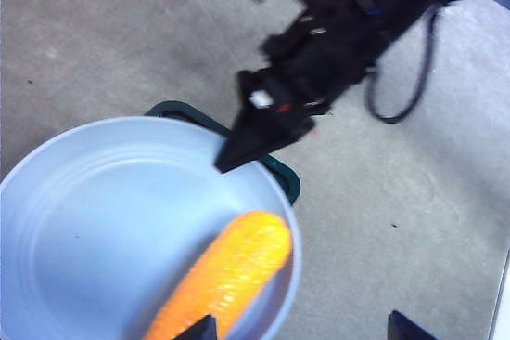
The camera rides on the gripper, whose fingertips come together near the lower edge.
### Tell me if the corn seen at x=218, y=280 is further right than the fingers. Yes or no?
no

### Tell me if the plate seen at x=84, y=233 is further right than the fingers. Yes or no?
no

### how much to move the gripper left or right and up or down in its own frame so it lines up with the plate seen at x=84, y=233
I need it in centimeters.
left: 16.5cm, down: 4.7cm

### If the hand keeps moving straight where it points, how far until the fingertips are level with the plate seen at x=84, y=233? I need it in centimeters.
~18.9cm

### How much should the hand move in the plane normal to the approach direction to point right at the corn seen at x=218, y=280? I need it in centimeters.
left: 6.0cm, down: 6.6cm

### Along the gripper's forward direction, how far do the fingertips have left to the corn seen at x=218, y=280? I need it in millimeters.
~152mm

